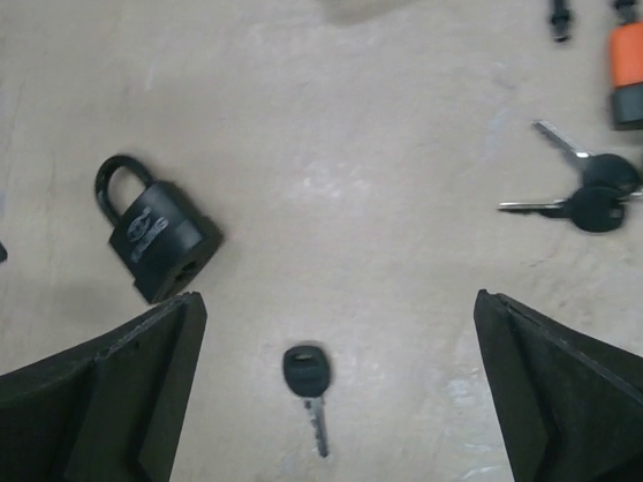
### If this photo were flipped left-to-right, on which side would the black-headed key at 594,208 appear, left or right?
Left.

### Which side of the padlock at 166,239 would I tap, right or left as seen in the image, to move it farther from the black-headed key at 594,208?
Right.

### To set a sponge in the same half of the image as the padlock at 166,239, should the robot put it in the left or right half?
Left.

